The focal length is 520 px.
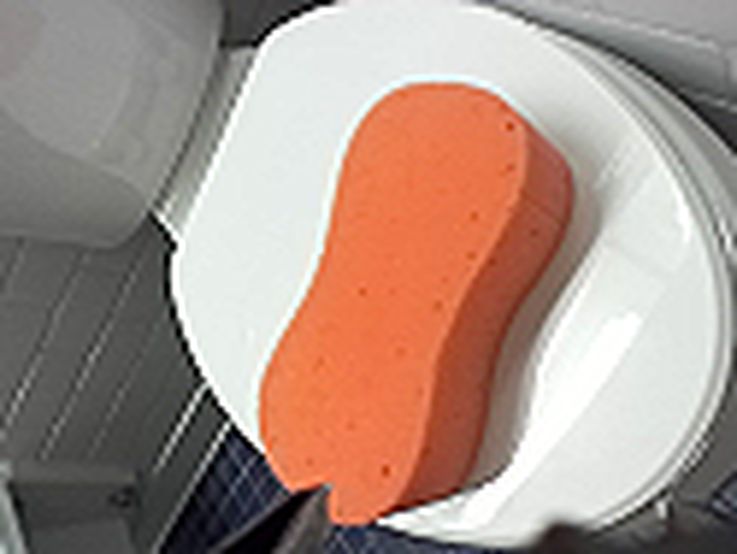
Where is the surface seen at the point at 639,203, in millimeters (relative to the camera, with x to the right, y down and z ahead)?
(133, -36, 244)

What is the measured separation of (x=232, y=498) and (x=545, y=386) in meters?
1.004

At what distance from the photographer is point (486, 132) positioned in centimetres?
23.5

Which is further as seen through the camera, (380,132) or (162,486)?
(162,486)

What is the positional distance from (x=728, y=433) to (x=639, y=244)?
0.325ft

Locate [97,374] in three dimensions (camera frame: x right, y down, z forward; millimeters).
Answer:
(-459, 166, 898)

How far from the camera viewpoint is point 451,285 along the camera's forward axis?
9.19 inches

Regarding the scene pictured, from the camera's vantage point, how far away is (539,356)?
261 mm

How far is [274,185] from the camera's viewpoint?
45.0cm

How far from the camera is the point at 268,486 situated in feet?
3.374

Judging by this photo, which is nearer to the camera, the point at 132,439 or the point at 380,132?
the point at 380,132

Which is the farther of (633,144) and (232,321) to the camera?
(232,321)

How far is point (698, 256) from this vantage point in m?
0.224

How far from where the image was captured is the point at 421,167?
25.6 centimetres

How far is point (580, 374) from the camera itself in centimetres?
24.7

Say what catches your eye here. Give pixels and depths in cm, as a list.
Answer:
- orange-red sponge [415, 297]: 24.4 cm

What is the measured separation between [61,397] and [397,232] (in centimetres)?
84.4

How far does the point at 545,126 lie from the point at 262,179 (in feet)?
0.853
